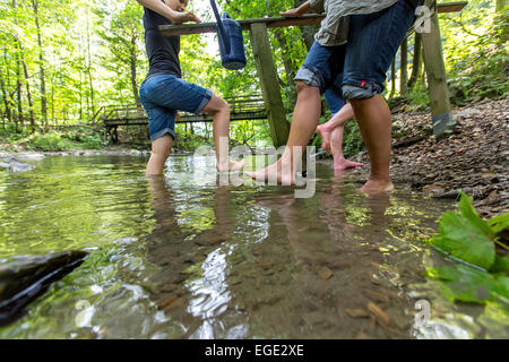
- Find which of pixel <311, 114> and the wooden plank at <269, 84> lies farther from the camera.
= wooden plank at <269, 84>
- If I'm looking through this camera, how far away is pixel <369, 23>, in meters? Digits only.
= 1.21
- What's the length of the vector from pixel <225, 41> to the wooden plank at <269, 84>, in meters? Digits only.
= 0.35
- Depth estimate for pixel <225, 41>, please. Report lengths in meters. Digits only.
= 1.75
